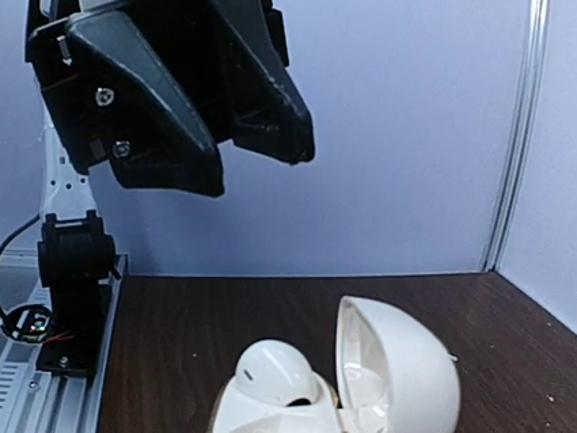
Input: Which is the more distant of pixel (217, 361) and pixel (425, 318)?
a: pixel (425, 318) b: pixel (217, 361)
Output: a: pixel (425, 318)
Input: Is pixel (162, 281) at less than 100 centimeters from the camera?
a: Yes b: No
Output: a: Yes
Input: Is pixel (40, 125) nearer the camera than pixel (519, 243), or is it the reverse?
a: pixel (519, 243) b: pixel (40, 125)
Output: b: pixel (40, 125)
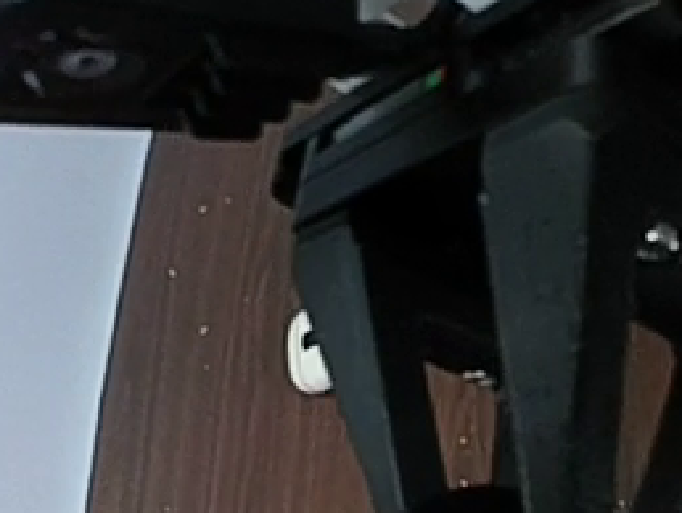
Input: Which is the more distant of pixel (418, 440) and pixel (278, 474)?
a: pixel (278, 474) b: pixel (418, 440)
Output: a: pixel (278, 474)
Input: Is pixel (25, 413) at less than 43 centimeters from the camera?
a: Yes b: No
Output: b: No
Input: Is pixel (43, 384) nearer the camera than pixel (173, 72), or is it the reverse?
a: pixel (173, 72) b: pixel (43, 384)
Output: a: pixel (173, 72)
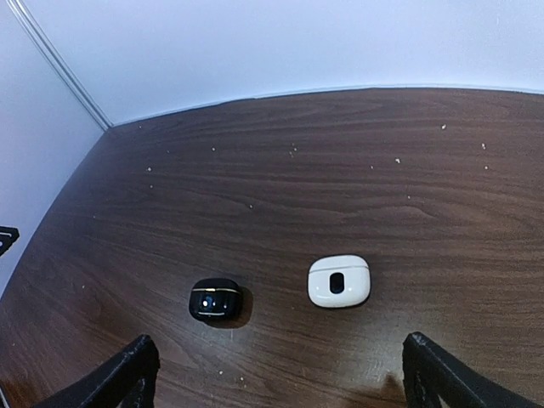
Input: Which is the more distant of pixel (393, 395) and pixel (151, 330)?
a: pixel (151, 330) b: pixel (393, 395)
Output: a: pixel (151, 330)
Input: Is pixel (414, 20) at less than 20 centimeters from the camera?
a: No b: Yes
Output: a: No
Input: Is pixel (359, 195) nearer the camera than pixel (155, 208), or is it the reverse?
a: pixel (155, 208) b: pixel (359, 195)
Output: b: pixel (359, 195)
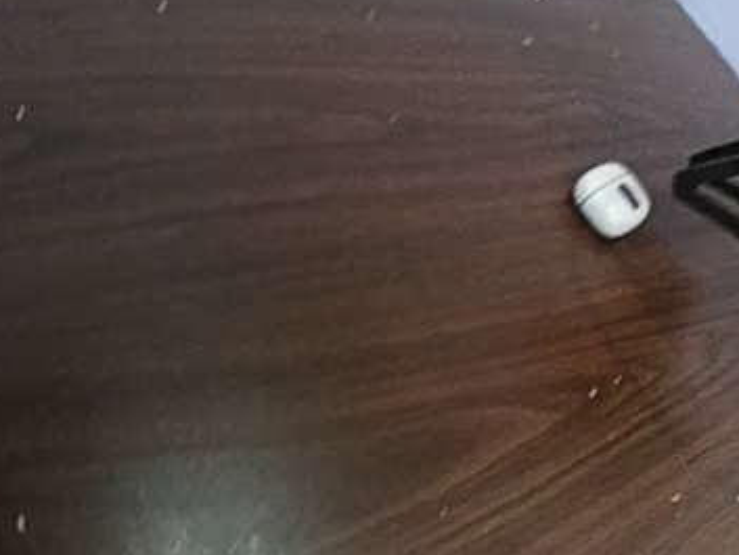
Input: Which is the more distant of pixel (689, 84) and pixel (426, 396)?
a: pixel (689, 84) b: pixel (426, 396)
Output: a: pixel (689, 84)
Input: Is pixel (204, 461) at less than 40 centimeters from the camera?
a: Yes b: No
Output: a: Yes
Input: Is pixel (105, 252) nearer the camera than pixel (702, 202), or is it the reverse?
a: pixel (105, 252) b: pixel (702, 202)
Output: a: pixel (105, 252)
